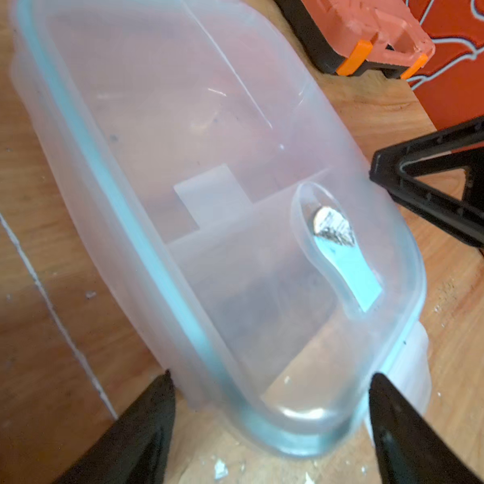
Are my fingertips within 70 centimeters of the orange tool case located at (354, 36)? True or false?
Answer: true
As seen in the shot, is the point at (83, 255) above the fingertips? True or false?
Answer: true
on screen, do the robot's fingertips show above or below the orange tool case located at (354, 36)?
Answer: below
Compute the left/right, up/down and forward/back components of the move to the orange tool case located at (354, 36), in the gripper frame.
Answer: right by 9.0 centimeters / up by 13.3 centimeters / forward by 28.0 centimeters
